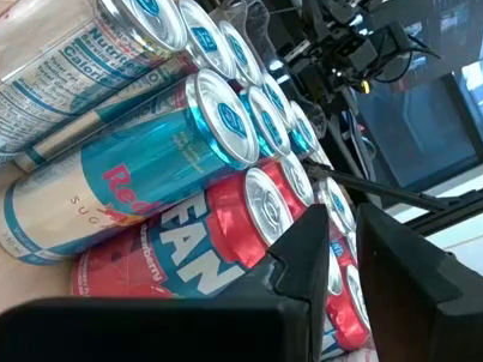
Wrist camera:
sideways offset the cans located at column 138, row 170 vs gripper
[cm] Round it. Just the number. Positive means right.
-8
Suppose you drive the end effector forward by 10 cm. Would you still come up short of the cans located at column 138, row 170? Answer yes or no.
No
